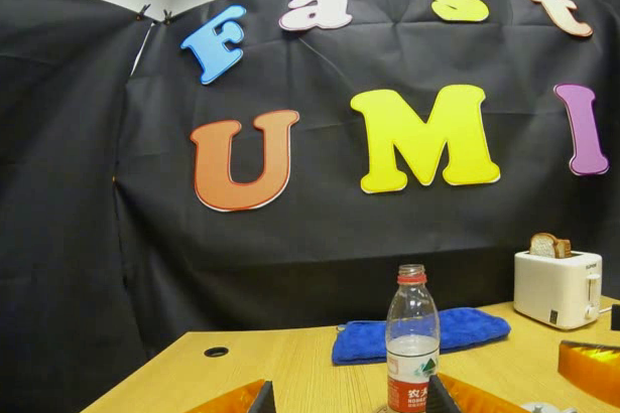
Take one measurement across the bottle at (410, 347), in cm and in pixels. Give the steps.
Actual span ≈ 5.5 cm
Opposite edges: (386, 347), (439, 347)
Span in pixels = 439 - 386 = 53 px
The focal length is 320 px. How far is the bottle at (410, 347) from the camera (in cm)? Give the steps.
Distance = focal length · actual span / span in pixels = 320 · 5.5 / 53 = 33.2 cm
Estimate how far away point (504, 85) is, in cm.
68.9
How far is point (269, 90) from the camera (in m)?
0.739
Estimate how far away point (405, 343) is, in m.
0.308
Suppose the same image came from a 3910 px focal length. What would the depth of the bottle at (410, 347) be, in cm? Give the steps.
Distance = focal length · actual span / span in pixels = 3910 · 5.5 / 53 = 405.8 cm
